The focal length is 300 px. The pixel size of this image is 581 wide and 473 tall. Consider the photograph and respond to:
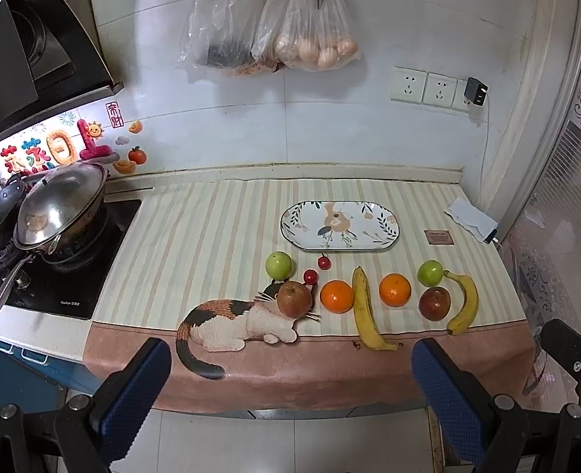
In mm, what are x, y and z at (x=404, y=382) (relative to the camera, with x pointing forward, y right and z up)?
(478, 218, -274)

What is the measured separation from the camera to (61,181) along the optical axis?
0.596 meters

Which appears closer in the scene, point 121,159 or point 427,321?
point 427,321

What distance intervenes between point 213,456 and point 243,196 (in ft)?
3.412

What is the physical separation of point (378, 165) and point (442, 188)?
0.223 meters

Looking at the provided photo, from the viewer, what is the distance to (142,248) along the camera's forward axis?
677 mm

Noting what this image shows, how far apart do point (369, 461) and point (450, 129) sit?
125.3 cm

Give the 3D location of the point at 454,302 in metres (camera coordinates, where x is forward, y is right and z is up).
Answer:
(0.549, 0.354, -0.137)

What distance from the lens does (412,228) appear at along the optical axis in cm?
70.3

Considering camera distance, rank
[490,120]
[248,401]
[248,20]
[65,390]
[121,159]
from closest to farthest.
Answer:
[248,20], [248,401], [490,120], [121,159], [65,390]

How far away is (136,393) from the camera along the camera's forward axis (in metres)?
0.079

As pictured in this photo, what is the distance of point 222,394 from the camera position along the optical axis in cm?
49.4

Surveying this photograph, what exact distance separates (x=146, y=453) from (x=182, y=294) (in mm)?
969

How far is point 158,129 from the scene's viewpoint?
0.723 meters

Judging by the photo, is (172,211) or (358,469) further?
(358,469)

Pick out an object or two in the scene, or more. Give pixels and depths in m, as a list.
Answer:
- red apple [294, 298]: 0.510 m
- lidded wok [58, 211]: 0.539 m
- banana [365, 310]: 0.515 m
- green apple [278, 264]: 0.571 m
- empty oval flowered plate [339, 227]: 0.699 m

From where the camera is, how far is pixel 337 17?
470mm

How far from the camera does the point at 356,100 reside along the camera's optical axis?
678 mm
